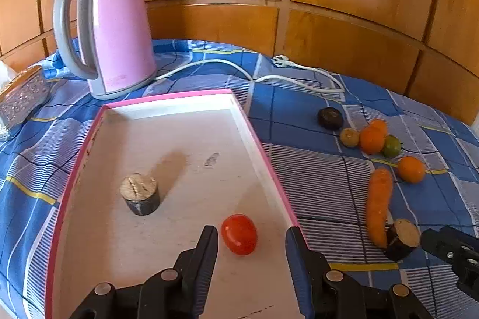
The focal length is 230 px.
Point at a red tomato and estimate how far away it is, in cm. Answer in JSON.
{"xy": [238, 232], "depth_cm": 15.4}
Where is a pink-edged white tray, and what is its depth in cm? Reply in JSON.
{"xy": [196, 141], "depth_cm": 25.4}
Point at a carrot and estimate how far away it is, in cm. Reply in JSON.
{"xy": [380, 187], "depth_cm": 20.4}
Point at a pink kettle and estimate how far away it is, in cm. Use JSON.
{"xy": [118, 63], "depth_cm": 29.6}
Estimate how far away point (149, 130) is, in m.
0.262
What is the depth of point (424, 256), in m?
0.167
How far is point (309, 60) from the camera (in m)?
0.483
